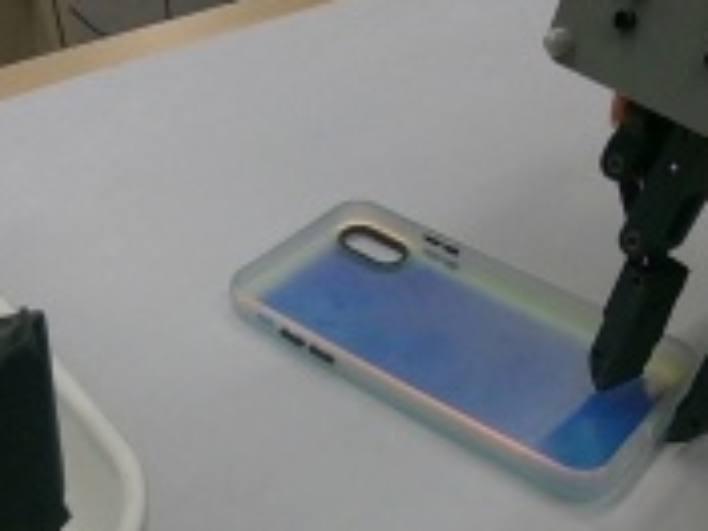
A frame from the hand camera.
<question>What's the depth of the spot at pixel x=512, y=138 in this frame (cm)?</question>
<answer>43.9cm</answer>
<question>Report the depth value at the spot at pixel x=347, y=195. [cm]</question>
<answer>39.3cm</answer>
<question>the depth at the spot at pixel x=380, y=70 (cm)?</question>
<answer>51.7cm</answer>
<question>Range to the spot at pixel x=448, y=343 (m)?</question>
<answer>0.303m</answer>
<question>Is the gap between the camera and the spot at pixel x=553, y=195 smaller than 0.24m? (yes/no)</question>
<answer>no</answer>
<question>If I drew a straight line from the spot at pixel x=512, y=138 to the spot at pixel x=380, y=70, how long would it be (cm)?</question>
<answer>11.3cm</answer>
